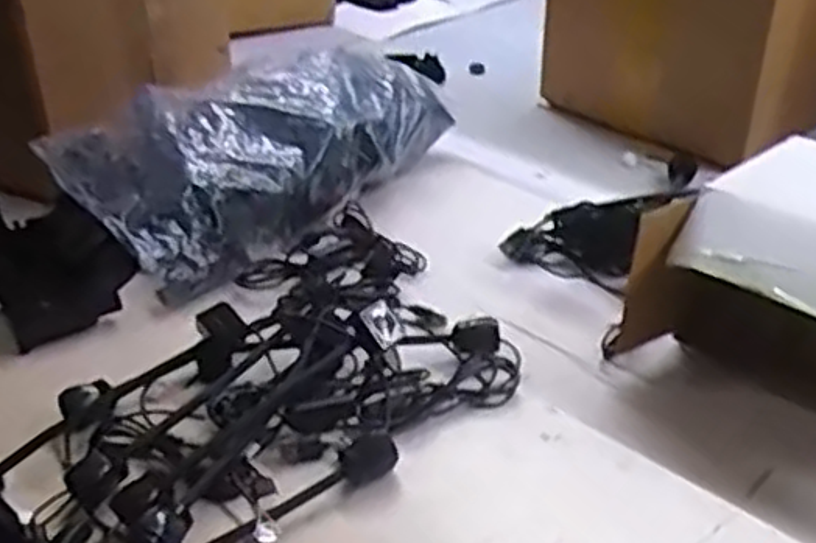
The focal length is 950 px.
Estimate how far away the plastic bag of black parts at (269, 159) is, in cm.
88.3
